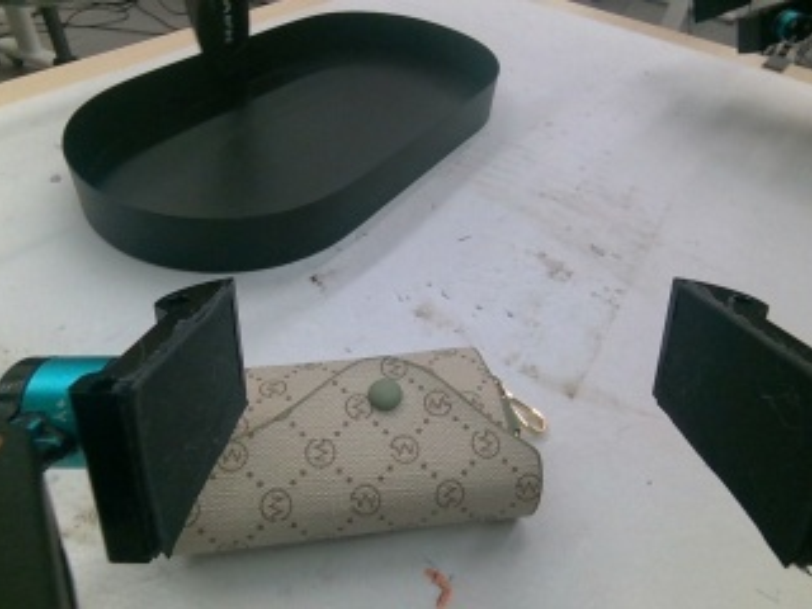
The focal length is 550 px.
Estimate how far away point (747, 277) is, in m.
0.286
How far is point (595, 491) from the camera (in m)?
0.189
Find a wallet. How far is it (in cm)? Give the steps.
Position in the image: (371, 450)
Edge pixels: (342, 363), (362, 535)
Size in the image = sqrt((362 - 342)^2 + (535 - 363)^2) = 173 px
Actual size ≈ 5.1 cm
Depth = focal length * actual size / size in the image = 550 * 5.1 / 173 = 16.2 cm
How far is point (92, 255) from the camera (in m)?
0.248
